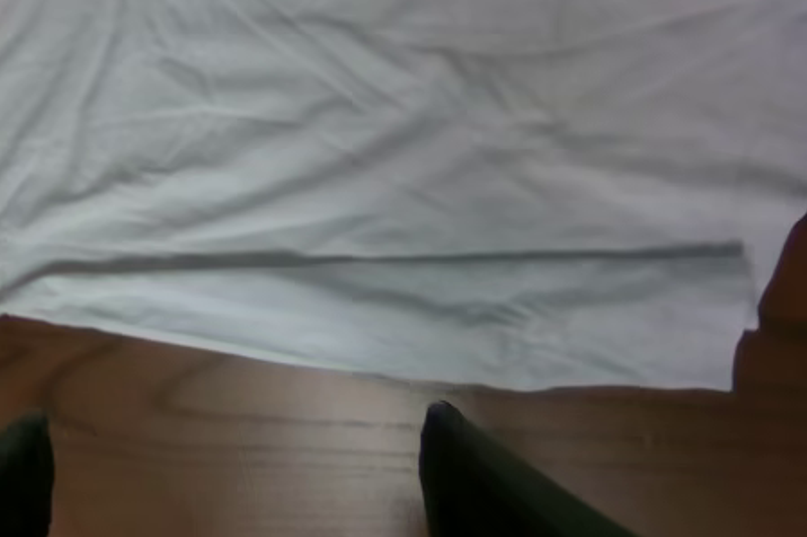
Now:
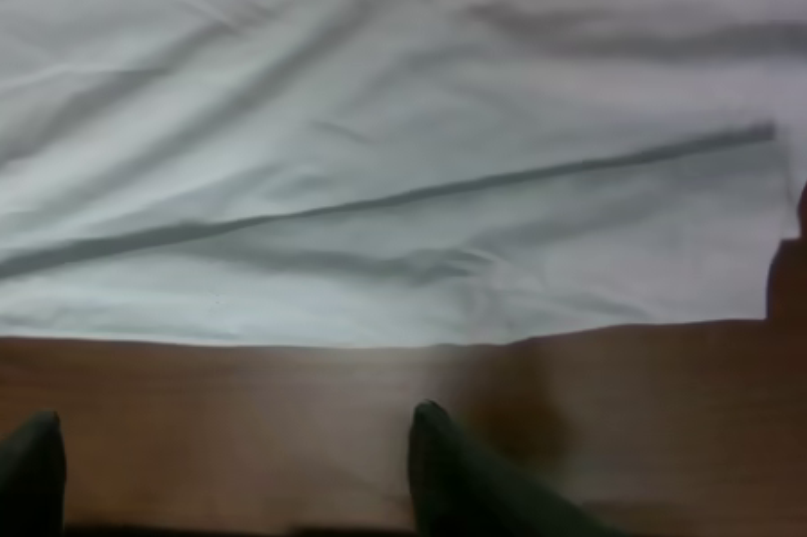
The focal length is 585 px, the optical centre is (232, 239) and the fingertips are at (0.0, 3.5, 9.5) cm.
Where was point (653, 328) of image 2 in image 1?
[643, 391]
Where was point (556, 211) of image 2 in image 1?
[582, 285]
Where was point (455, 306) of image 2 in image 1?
[493, 351]
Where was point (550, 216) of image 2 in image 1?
[577, 288]
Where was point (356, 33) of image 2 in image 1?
[448, 125]
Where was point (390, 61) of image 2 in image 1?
[470, 151]
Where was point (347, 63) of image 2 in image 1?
[438, 147]
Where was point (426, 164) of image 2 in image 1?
[483, 234]
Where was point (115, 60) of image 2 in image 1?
[254, 110]
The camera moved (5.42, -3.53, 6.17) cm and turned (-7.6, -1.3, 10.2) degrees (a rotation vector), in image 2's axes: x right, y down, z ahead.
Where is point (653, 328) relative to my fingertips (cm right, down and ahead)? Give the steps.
Match in image 1: (643, 391)
Lens distortion: small
Without the rotation = (643, 391) rotated by (7.6, 1.3, -10.2) degrees = (670, 237)
Shift in y = 237 - 328 = -91 px
Pixels from centre = 237 - 239 = -2 px
Depth = (focal length · move down - pixels from centre · move ahead) / shift = (585 · (-3.53) - (-2) · 6.17) / (-91) = (-2065.05 - (-12.34)) / (-91) = -2052.71 / (-91) = 22.6 cm
Right of the camera ≈ 16.5 cm
Down from the camera ≈ 3.5 cm
From the fingertips = (right, down, depth) - fingertips = (16.5, 3.5, 22.6) - (0.0, 3.5, 9.5) = (16.5, 0.0, 13.1) cm
If I closed now, would that point be between the fingertips? no
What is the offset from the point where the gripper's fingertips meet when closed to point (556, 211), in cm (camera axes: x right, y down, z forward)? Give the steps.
Match in image 1: (582, 285)
Lens distortion: small
Without the rotation = (582, 285) rotated by (7.6, 1.3, -10.2) degrees = (598, 143)
Shift in y = 143 - 211 = -68 px
Pixels from centre = 143 - 239 = -96 px
Depth = (focal length · move down - pixels from centre · move ahead) / shift = (585 · (-3.53) - (-96) · 6.17) / (-68) = (-2065.05 - (-592.32)) / (-68) = -1472.73 / (-68) = 21.7 cm
Right of the camera = (x - centre x) · depth / focal length = (556 - 232) · 21.7 / 585 = 12.0 cm
Down from the camera = (y - centre y) · depth / focal length = (211 - 239) · 21.7 / 585 = -1.0 cm
From the fingertips = (right, down, depth) - fingertips = (12.0, -1.0, 21.7) - (0.0, 3.5, 9.5) = (12.0, -4.5, 12.2) cm
If I closed now, would that point be between the fingertips? no
